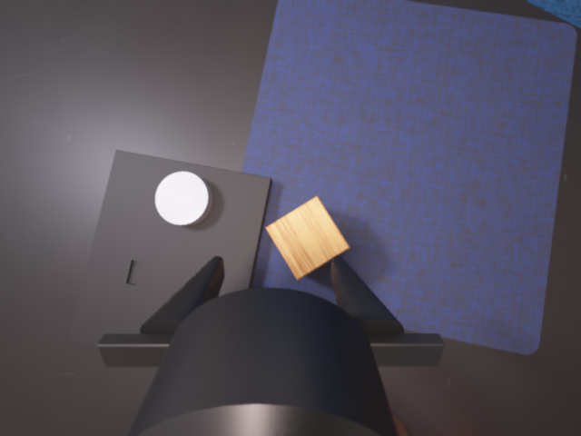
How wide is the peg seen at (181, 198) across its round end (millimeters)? 51mm
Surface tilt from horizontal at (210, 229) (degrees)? 0 deg
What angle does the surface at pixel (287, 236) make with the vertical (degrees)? 90 deg
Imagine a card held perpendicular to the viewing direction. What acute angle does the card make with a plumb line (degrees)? 84 deg
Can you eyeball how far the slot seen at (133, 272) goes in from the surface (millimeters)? 3mm
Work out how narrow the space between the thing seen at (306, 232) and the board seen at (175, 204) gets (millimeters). 10mm
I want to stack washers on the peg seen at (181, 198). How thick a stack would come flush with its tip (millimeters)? 15mm
